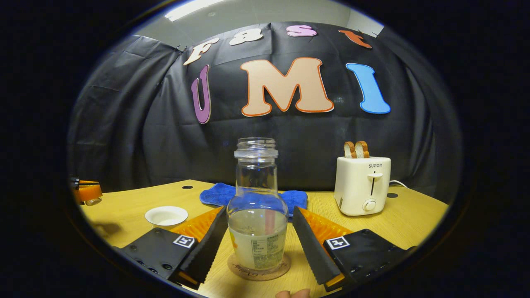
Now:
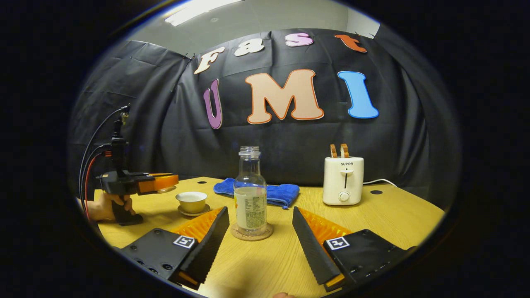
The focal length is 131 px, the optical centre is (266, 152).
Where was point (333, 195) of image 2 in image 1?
[356, 204]
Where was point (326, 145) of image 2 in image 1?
[336, 142]
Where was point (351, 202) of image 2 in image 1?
[376, 210]
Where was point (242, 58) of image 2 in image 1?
[237, 47]
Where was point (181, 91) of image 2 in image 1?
[168, 83]
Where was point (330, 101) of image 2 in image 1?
[339, 92]
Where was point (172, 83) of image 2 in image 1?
[159, 76]
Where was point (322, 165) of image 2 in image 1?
[333, 166]
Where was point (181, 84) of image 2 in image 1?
[169, 76]
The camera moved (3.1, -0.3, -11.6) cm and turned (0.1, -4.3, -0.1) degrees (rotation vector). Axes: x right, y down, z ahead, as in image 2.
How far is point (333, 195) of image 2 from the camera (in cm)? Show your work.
Match in image 1: (356, 204)
Lens distortion: too large to triangulate
Depth by eye ≈ 33.8 cm
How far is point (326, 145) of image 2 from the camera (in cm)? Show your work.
Match in image 1: (336, 142)
Lens distortion: too large to triangulate
Depth by eye ≈ 53.1 cm
